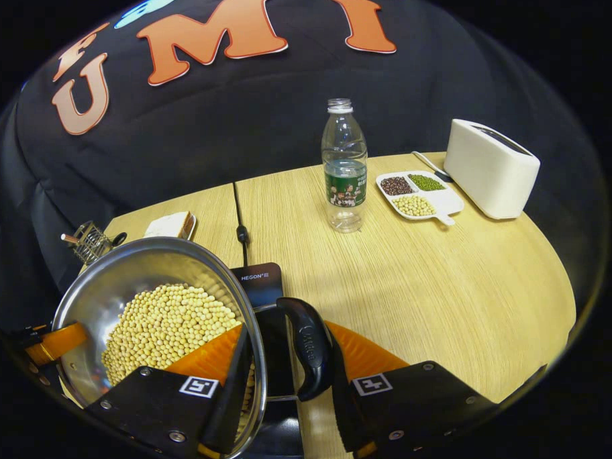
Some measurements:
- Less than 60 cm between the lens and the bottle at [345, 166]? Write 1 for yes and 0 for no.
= 1
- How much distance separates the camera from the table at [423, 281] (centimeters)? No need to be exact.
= 25
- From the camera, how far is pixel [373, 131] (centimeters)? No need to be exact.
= 55
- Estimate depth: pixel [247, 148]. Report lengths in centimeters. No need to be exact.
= 51
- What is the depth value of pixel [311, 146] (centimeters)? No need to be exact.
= 55
